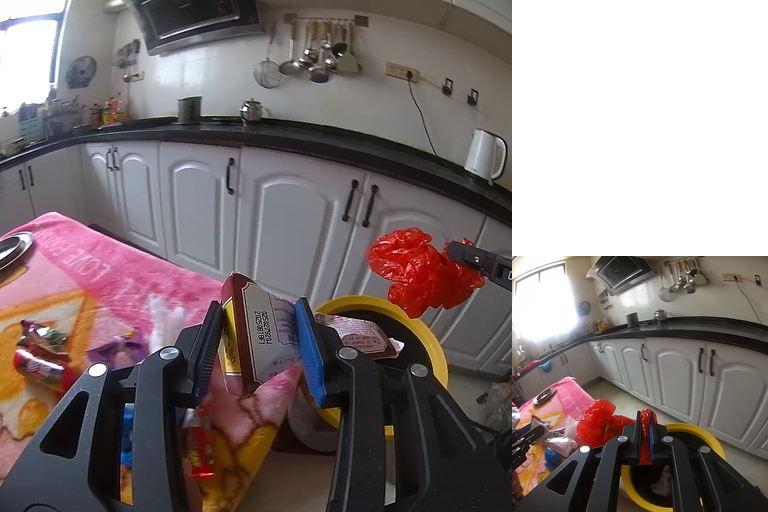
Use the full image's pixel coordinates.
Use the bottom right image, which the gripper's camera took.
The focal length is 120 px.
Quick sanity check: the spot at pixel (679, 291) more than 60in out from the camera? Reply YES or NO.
NO.

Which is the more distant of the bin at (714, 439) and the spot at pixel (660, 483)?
The spot at pixel (660, 483).

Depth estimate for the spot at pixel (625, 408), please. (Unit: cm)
~124.9cm.

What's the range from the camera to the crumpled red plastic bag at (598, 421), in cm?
~11.6cm.

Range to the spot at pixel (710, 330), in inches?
~15.6in.

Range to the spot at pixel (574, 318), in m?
~1.729m.

